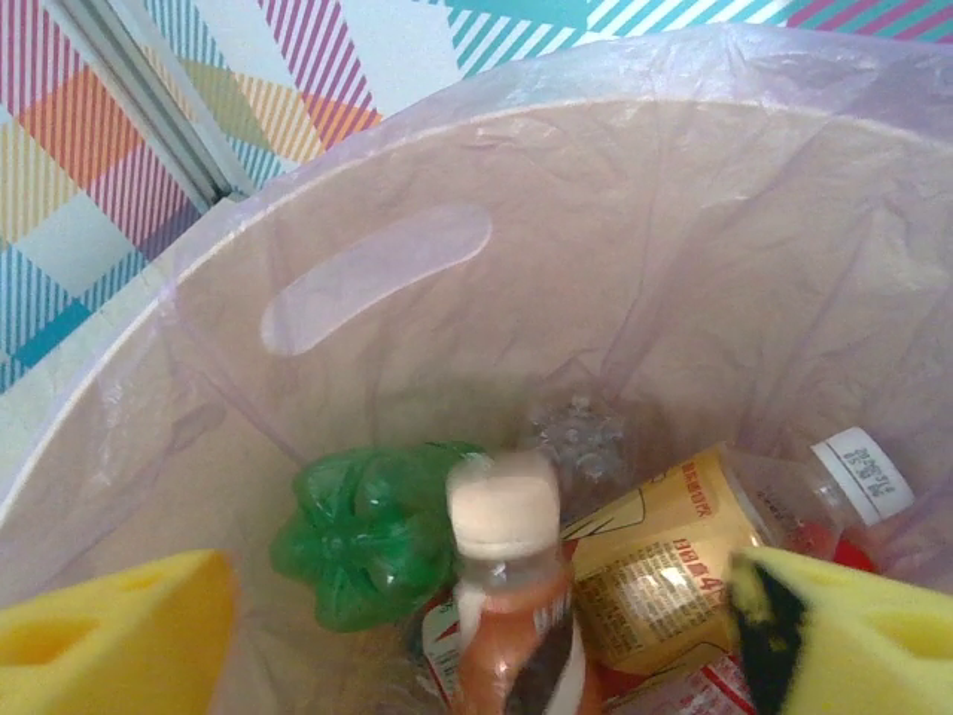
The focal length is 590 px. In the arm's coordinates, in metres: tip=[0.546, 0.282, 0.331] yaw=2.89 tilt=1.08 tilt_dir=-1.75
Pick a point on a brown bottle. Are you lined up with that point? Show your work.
Brown bottle: at (514, 656)
Going straight down, the gripper lands at: (520, 659)
Gap right in the image ~ -0.001 m
Gap up in the image ~ 0.001 m
Image right, in the arm's axes = (cos(yaw), sin(yaw)) = (cos(2.89), sin(2.89)) = (-0.969, 0.249)
Image up, in the arm's axes = (-sin(yaw), cos(yaw)) = (-0.249, -0.969)
Move = gap right * image right + gap up * image up = -0.001 * (-0.969, 0.249) + 0.001 * (-0.249, -0.969) = (0.001, -0.001) m
Goal = tip + move = (0.546, 0.282) + (0.001, -0.001) = (0.547, 0.281) m
Distance to move = sqrt(0.001**2 + (-0.001)**2) = 0.001 m
Lined up (within 0.02 m)? 0.001 < 0.02, so yes
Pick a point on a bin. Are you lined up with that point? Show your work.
Bin: at (373, 283)
Going straight down, the gripper lands at: (520, 659)
Gap right in the image ~ -0.044 m
Gap up in the image ~ 0.118 m
Image right, in the arm's axes = (cos(yaw), sin(yaw)) = (cos(2.89), sin(2.89)) = (-0.969, 0.249)
Image up, in the arm's axes = (-sin(yaw), cos(yaw)) = (-0.249, -0.969)
Move = gap right * image right + gap up * image up = -0.044 * (-0.969, 0.249) + 0.118 * (-0.249, -0.969) = (0.013, -0.125) m
Goal = tip + move = (0.546, 0.282) + (0.013, -0.125) = (0.559, 0.157) m
Distance to move = sqrt(0.013**2 + (-0.125)**2) = 0.126 m
Lined up (within 0.02 m)? 0.126 >= 0.02, so no
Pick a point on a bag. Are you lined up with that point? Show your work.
Bag: at (670, 194)
Going straight down, the gripper lands at: (520, 659)
Gap right in the image ~ 0.059 m
Gap up in the image ~ 0.128 m
Image right, in the arm's axes = (cos(yaw), sin(yaw)) = (cos(2.89), sin(2.89)) = (-0.969, 0.249)
Image up, in the arm's axes = (-sin(yaw), cos(yaw)) = (-0.249, -0.969)
Move = gap right * image right + gap up * image up = 0.059 * (-0.969, 0.249) + 0.128 * (-0.249, -0.969) = (-0.089, -0.109) m
Goal = tip + move = (0.546, 0.282) + (-0.089, -0.109) = (0.457, 0.173) m
Distance to move = sqrt((-0.089)**2 + (-0.109)**2) = 0.141 m
Lined up (within 0.02 m)? 0.141 >= 0.02, so no
